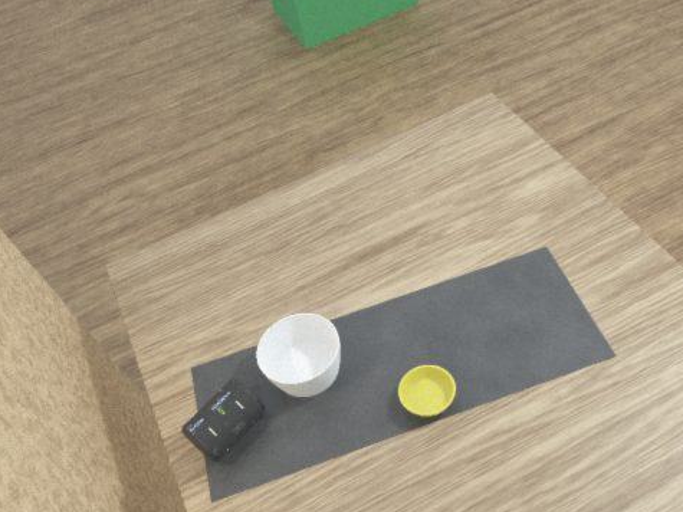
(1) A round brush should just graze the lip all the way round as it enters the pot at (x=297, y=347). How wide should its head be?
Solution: 5.2 inches
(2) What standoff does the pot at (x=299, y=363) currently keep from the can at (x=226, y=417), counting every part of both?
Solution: 1.3 inches
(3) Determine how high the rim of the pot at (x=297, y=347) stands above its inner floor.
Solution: 2.5 inches
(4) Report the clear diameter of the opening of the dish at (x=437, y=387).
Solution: 3.2 inches
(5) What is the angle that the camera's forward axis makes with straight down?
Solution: 43 deg
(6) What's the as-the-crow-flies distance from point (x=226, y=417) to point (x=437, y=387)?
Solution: 12.9 inches
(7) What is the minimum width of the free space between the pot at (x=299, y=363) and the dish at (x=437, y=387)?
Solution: 4.2 inches
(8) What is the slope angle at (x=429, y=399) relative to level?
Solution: 0 deg
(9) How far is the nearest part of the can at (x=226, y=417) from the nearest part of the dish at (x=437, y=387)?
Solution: 8.3 inches
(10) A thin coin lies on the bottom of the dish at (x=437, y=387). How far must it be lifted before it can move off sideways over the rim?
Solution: 0.8 inches
